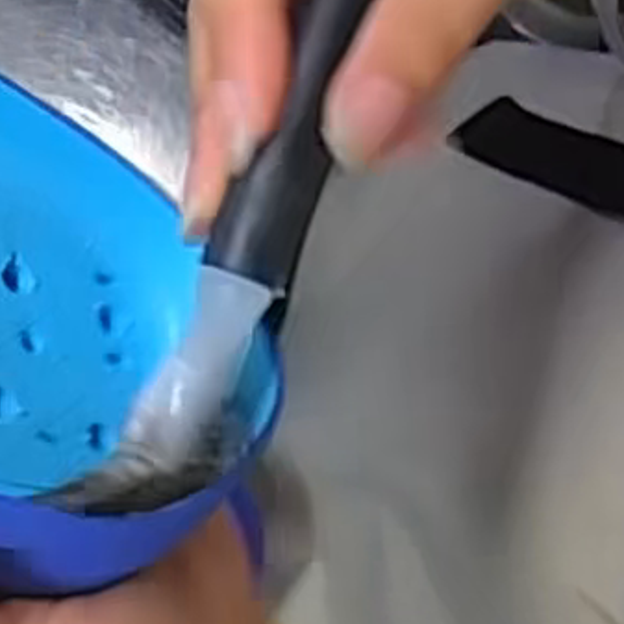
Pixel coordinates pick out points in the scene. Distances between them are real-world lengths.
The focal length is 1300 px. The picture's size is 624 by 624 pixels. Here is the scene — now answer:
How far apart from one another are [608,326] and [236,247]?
0.199 m

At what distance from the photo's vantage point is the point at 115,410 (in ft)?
0.769

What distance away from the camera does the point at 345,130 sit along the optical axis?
0.721ft

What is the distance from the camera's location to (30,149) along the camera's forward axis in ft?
0.748

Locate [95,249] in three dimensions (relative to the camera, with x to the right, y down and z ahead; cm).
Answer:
(-4.1, -1.2, 24.2)

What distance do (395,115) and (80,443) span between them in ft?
0.257

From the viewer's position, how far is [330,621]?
503 millimetres

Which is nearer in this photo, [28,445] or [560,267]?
[28,445]

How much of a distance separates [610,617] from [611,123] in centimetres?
20.1

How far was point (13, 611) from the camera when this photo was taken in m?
0.211

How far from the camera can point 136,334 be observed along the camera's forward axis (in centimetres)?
24.6

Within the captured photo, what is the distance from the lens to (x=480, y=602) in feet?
1.357

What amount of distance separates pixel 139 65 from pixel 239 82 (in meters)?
0.321

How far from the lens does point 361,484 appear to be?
46.6 cm

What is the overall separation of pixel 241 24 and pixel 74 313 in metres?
0.062

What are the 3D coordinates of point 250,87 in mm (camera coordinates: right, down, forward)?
(-10, -37, 213)

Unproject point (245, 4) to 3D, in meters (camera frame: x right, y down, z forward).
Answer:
(-0.011, -0.052, 0.215)

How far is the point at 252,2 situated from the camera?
0.215 meters

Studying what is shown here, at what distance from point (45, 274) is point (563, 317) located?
212 mm
